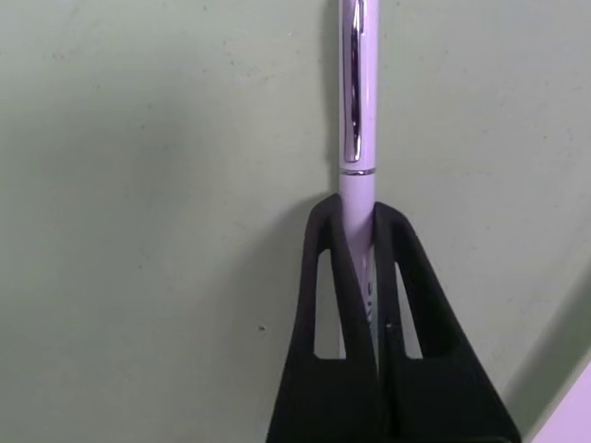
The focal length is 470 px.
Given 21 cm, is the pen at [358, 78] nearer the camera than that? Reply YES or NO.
YES.
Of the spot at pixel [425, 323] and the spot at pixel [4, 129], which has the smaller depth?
The spot at pixel [425, 323].
